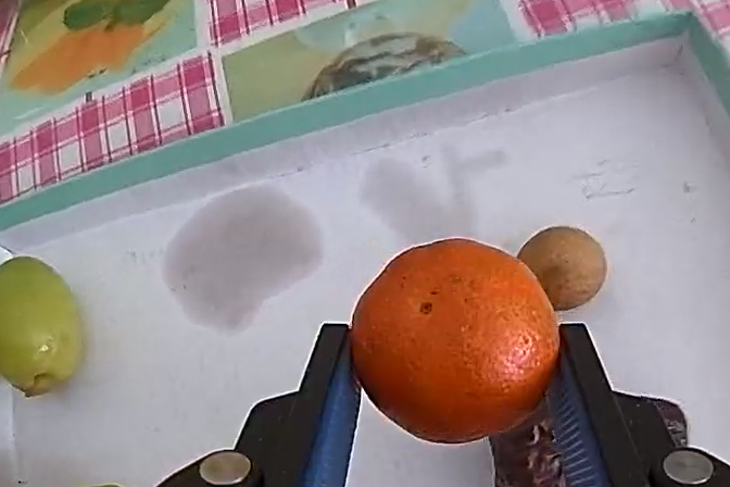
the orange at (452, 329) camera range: 100 millimeters
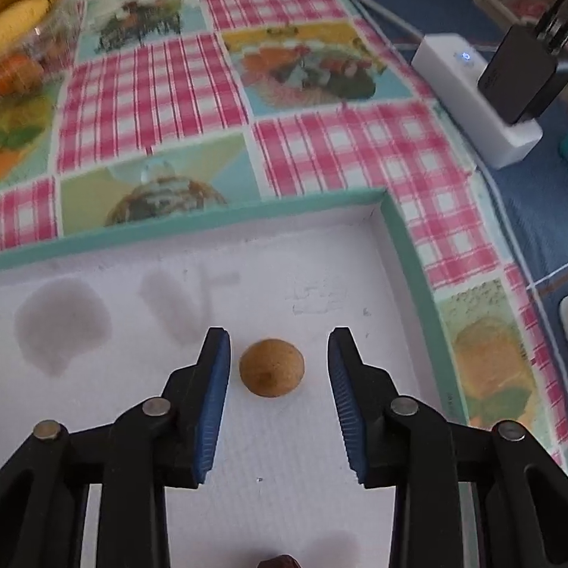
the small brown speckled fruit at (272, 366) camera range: 139 millimeters
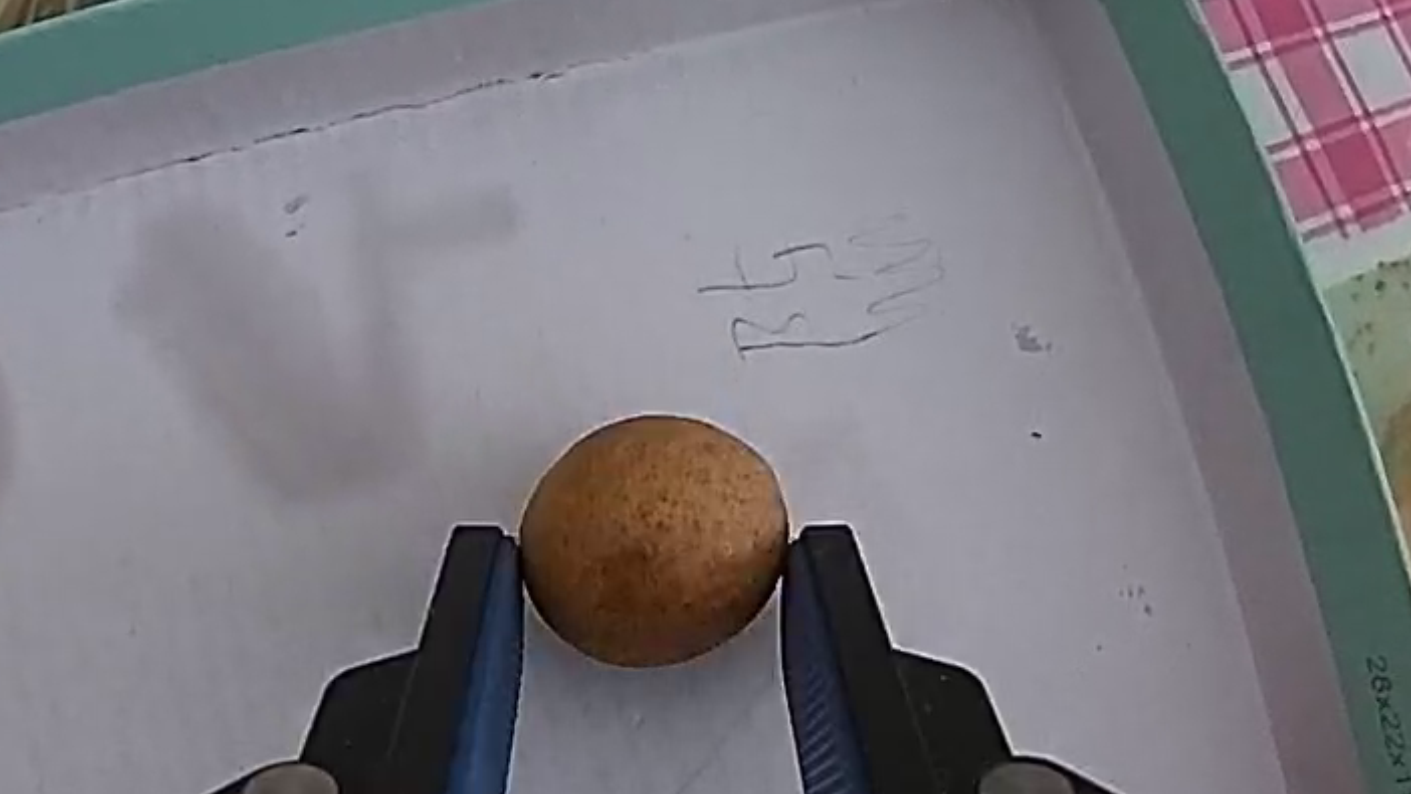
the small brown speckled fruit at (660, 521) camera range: 114 millimeters
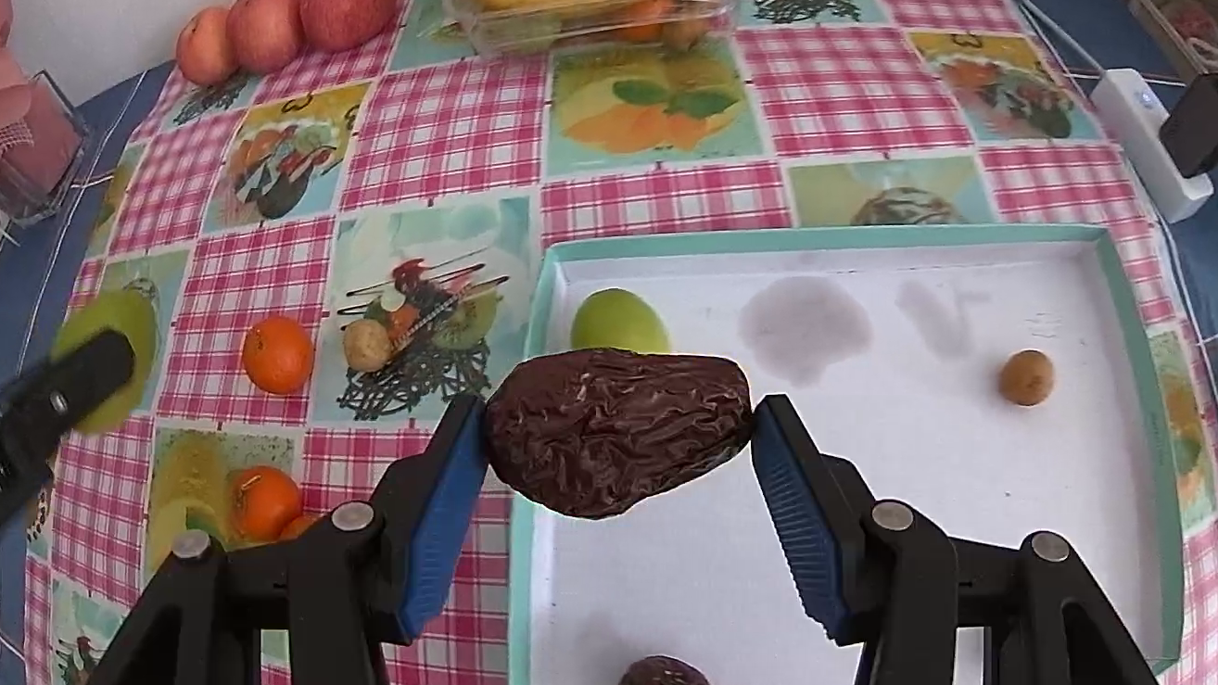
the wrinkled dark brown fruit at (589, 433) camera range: 98 millimeters
